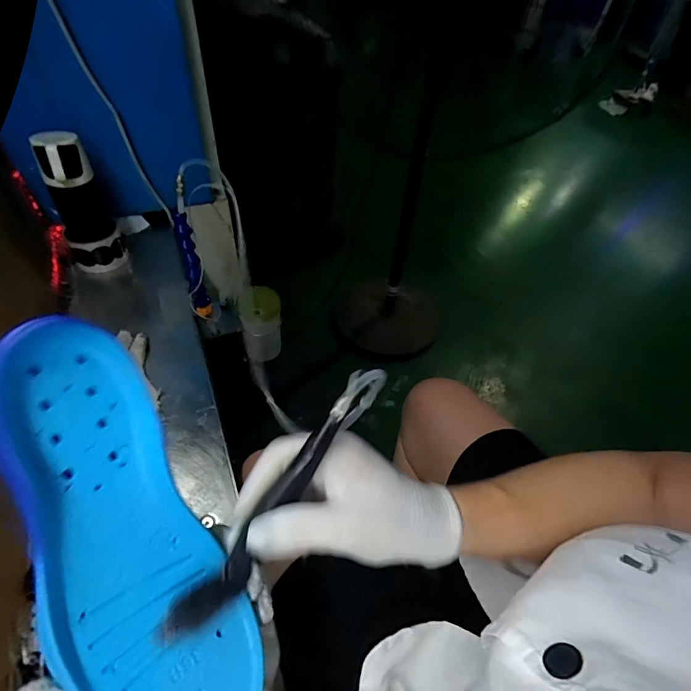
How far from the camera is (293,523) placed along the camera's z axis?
0.745 feet

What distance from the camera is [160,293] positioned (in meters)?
0.686

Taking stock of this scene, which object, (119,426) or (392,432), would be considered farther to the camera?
(392,432)

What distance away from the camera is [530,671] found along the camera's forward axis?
7.93 inches

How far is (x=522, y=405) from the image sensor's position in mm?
1585

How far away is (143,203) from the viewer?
0.724m

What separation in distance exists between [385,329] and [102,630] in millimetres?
1451

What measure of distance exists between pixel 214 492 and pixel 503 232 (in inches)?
95.17

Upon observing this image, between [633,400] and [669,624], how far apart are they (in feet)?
5.583

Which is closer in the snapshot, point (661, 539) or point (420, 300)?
point (661, 539)

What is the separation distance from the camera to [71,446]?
0.241 metres

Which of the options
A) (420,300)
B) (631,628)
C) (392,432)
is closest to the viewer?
(631,628)

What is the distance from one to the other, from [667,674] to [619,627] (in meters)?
0.025

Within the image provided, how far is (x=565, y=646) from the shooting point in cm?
20.4

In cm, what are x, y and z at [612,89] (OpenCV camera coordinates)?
(137.2, -131.5, 214.4)

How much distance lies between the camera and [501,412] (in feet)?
4.758

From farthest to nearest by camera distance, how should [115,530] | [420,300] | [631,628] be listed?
1. [420,300]
2. [115,530]
3. [631,628]

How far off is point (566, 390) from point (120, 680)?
1688 millimetres

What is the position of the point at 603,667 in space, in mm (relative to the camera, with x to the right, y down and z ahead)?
(114, 142, 184)

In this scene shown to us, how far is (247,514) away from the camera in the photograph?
0.761 feet

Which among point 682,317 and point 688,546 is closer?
point 688,546

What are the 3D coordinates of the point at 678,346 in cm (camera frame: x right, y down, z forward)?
(146.0, 0.4, 182.5)

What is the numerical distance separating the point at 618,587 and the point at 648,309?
241.6 centimetres
